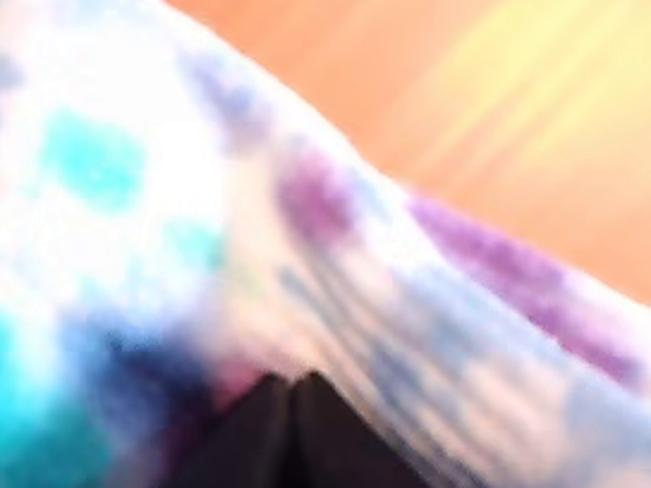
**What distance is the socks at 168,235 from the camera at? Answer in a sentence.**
The camera is separated from the socks at 168,235 by 12.6 centimetres.

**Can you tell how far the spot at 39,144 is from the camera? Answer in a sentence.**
The spot at 39,144 has a depth from the camera of 12.2 centimetres.

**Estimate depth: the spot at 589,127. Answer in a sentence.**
The scene depth at the spot at 589,127 is 13.8 centimetres.

